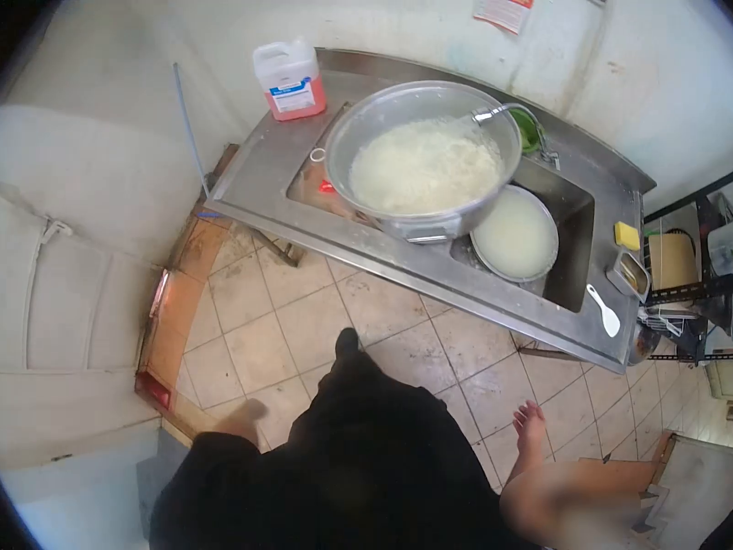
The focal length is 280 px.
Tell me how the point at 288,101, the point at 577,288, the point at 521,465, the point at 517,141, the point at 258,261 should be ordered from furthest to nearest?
1. the point at 258,261
2. the point at 288,101
3. the point at 577,288
4. the point at 517,141
5. the point at 521,465

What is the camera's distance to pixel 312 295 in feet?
5.359

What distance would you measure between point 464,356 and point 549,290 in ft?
2.287

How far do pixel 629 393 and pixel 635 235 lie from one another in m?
1.443

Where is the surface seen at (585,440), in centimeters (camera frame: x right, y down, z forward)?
(147.0, 112.6, 122.3)

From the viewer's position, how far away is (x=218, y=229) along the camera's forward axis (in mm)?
1771

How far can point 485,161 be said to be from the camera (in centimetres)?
76.0

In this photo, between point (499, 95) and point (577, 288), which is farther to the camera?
point (499, 95)

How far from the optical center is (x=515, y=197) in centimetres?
90.9

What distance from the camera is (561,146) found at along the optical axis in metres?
0.761

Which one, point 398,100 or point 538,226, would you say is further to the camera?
point 538,226

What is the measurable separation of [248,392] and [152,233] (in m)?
1.355

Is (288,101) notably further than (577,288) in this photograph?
Yes

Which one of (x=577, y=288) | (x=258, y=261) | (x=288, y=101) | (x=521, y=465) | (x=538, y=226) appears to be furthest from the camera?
(x=258, y=261)

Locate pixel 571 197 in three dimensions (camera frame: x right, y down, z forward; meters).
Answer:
(0.776, -0.310, 0.838)

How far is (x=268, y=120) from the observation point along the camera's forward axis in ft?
2.889

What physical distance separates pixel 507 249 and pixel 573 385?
120.5cm

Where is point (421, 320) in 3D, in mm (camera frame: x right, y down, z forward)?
(308, 255, 1546)

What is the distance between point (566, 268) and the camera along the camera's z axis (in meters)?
0.844

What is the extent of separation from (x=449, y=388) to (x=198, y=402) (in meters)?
1.652

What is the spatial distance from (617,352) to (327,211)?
101.6 cm

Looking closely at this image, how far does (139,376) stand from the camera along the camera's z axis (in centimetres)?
156.7

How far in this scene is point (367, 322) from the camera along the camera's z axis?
155.4 cm
